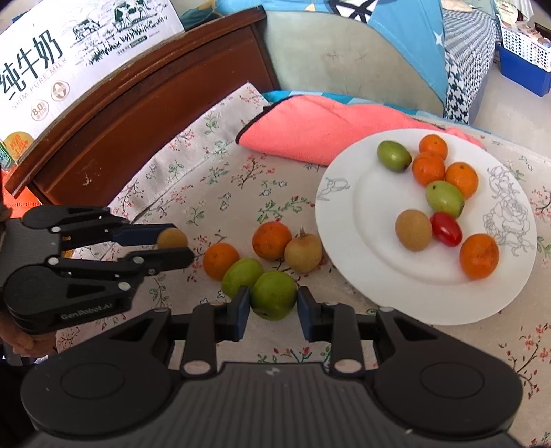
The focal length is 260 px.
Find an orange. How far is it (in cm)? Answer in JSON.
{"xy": [479, 254], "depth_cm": 12.8}
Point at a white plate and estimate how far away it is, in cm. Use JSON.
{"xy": [360, 200], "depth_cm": 21.2}
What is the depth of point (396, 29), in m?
0.222
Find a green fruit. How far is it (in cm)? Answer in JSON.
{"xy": [274, 291], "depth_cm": 13.6}
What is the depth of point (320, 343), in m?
0.159
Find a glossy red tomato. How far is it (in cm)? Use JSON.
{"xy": [446, 231], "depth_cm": 15.4}
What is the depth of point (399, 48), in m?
0.241
